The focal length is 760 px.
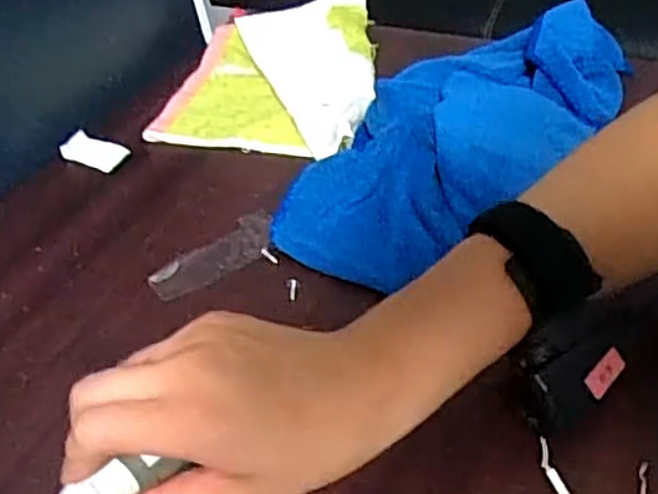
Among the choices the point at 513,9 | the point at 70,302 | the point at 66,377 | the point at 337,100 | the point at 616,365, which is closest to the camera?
the point at 616,365

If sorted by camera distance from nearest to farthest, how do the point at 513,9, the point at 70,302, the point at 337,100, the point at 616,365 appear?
the point at 616,365 < the point at 70,302 < the point at 337,100 < the point at 513,9

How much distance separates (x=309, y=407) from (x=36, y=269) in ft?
0.962

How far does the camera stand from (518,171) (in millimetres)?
484

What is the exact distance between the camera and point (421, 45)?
70.8 centimetres

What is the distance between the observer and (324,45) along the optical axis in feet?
2.205

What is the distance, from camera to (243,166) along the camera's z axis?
0.577 m

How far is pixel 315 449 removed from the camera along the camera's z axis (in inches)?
11.57

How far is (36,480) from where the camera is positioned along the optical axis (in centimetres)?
38.4

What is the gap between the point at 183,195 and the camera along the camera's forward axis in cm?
55.7

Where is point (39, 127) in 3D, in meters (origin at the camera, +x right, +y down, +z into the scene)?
(-0.254, -0.105, 0.678)

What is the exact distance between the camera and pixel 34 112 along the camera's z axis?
676 millimetres

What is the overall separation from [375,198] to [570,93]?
0.175 m

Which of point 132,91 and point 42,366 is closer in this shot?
point 42,366

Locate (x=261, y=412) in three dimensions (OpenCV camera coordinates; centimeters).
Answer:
(-2.5, 6.2, 28.5)

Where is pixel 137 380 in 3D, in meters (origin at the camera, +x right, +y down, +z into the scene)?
(-0.072, 0.050, 0.290)

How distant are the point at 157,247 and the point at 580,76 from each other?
33.3cm

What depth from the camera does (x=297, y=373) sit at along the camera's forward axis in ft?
0.978

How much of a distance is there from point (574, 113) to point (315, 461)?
1.127 feet

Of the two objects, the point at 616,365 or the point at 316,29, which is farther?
the point at 316,29

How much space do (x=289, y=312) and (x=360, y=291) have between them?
4.4 centimetres

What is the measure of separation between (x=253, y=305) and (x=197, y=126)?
21.1 centimetres

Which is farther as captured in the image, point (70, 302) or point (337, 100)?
point (337, 100)
